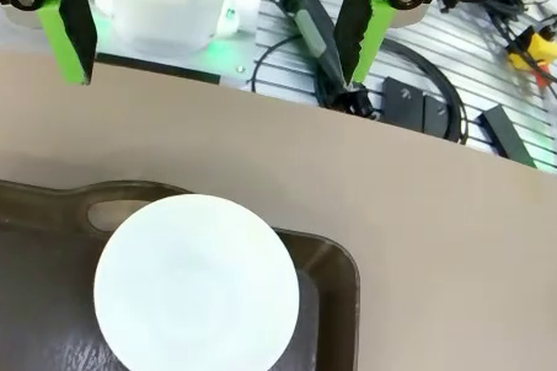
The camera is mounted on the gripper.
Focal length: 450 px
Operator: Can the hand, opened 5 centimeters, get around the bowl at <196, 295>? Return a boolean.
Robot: false
